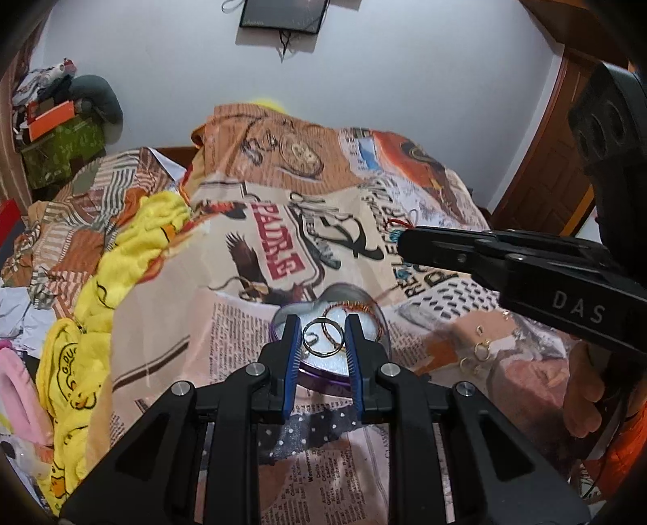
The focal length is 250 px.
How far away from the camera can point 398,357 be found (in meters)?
0.203

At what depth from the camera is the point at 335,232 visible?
1.028 feet

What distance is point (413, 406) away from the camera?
2.38 inches

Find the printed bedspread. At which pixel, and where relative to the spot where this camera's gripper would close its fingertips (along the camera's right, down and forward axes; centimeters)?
(251, 225), offset (-8.6, -7.6, 15.3)

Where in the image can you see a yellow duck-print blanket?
(100,307)

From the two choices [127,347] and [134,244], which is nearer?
[127,347]

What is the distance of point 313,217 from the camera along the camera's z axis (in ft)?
1.072

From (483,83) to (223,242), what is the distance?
1.921m

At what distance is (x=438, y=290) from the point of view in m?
0.252

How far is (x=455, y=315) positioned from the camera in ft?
0.715

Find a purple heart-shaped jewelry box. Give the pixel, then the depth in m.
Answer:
(323, 366), 0.174 m

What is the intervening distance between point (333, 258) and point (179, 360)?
0.639 feet

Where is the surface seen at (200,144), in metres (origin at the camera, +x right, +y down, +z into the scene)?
(-0.361, -0.339, 0.606)

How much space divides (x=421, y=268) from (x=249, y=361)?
23.0cm

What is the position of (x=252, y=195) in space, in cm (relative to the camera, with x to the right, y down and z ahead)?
(-13.6, -12.4, 45.0)

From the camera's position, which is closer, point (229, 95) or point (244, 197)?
point (244, 197)

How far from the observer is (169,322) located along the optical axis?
190 mm

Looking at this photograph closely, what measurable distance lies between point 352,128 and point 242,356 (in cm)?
85.6

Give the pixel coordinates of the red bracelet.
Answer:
(398, 222)

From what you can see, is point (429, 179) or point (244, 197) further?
point (429, 179)

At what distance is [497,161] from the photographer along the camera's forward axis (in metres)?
1.631
